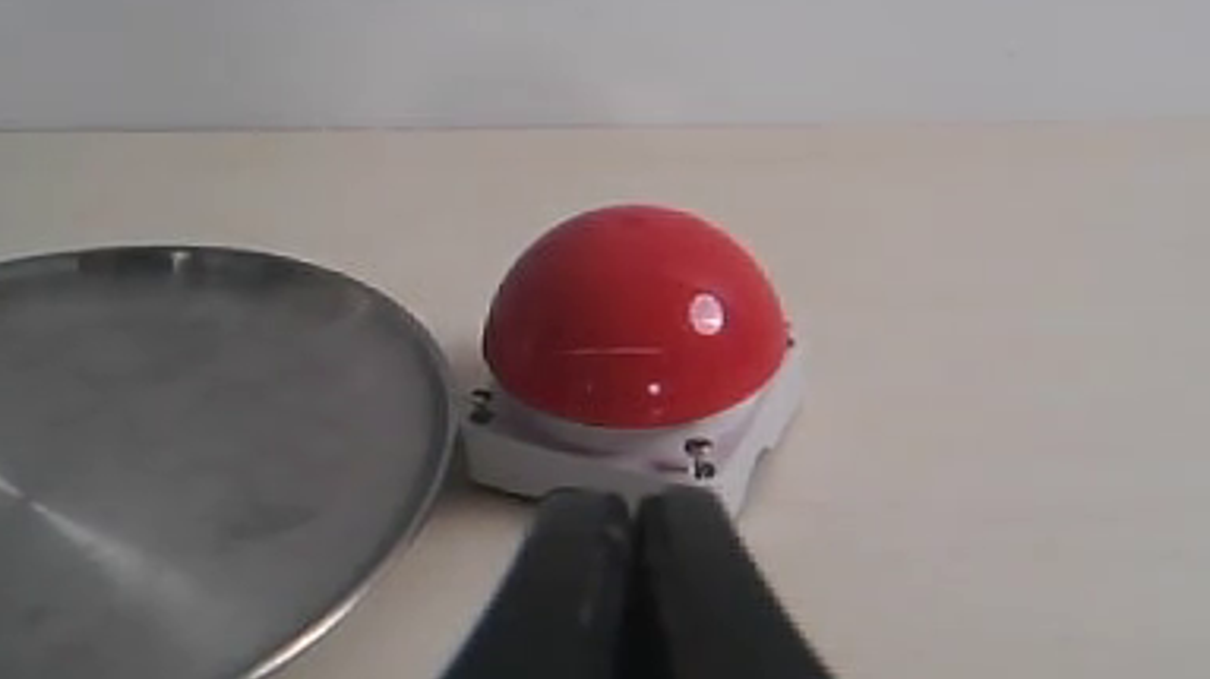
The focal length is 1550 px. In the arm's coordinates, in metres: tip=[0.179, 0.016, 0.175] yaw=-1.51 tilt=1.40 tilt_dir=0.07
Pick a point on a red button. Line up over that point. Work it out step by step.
Red button: at (636, 317)
Spot straight below the gripper: below the picture
Gap right in the picture ≈ -0.002 m
Gap up in the picture ≈ 0.281 m
Picture right, in the arm's axes = (cos(yaw), sin(yaw)) = (cos(-1.51), sin(-1.51)) = (0.061, -0.998)
Picture up, in the arm's axes = (-sin(yaw), cos(yaw)) = (0.998, 0.061)
Move = gap right × picture right + gap up × picture up = -0.002 × (0.061, -0.998) + 0.281 × (0.998, 0.061) = (0.280, 0.019) m
Goal = tip + move = (0.179, 0.016) + (0.280, 0.019) = (0.459, 0.035) m
Length of the move = √(0.280² + 0.019²) = 0.281 m
Lined up before the move (within 0.02 m)? 0.281 ≥ 0.02, so no
